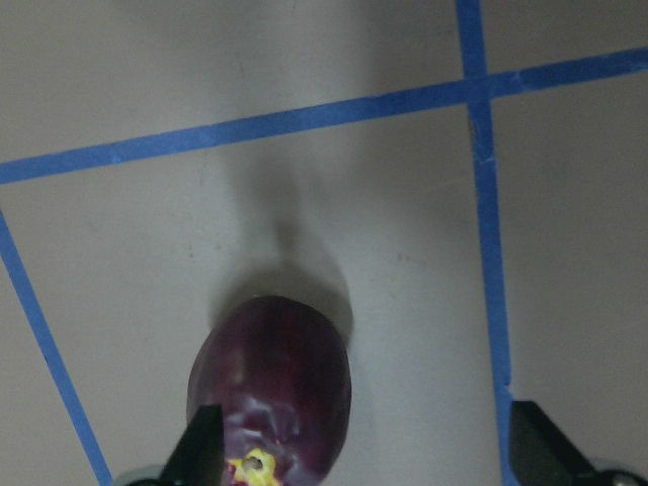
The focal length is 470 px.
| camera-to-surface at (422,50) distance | 19.8 centimeters |
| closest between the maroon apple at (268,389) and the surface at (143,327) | The maroon apple at (268,389) |
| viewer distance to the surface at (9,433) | 27.6 centimeters |
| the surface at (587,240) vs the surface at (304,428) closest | The surface at (304,428) |
